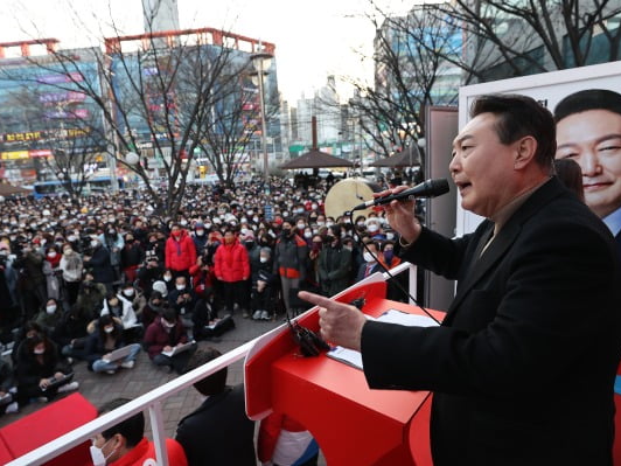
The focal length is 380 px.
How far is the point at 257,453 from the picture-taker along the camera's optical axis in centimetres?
273

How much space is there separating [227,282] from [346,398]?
751 cm

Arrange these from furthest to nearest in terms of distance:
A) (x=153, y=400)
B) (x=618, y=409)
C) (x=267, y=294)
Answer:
1. (x=267, y=294)
2. (x=618, y=409)
3. (x=153, y=400)

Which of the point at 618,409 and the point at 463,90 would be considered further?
the point at 463,90

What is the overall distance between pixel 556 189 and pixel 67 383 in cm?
732

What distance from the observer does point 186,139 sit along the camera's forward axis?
13716 mm

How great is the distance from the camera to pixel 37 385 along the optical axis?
19.6 feet

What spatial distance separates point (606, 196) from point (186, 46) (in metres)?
13.9

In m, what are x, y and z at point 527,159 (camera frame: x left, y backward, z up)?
(-0.70, -1.21, 0.24)

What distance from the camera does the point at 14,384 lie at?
6.10 meters

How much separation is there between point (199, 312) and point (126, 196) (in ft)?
95.5

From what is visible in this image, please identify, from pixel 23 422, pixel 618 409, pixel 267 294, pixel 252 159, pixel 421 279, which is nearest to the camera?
pixel 618 409

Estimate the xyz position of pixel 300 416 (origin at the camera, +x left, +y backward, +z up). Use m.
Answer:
(0.04, -1.76, -0.84)

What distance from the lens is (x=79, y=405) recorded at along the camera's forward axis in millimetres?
3558

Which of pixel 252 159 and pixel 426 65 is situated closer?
pixel 426 65

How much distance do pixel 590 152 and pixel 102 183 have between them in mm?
61958

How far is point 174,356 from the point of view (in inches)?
256

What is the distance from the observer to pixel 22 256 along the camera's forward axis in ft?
30.5

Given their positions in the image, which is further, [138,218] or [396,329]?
[138,218]

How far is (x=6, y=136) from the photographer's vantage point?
39.6 m

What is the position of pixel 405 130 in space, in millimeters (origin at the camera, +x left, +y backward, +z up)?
(-4043, -16085, 4348)

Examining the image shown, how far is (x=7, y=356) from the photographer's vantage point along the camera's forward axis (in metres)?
7.08

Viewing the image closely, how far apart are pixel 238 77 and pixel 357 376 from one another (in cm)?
1823
